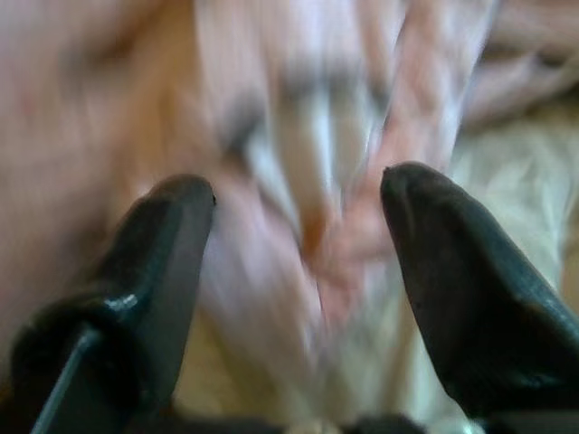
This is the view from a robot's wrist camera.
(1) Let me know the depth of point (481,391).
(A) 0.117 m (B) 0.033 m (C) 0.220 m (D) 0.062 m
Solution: (D)
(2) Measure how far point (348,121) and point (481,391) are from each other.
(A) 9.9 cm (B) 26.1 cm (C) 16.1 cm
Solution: (A)
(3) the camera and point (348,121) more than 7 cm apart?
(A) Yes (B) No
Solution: (A)
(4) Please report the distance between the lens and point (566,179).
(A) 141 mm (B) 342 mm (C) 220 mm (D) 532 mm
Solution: (C)
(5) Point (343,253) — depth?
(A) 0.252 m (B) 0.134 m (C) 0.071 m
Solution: (B)
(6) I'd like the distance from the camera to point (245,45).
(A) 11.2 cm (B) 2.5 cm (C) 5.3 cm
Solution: (A)
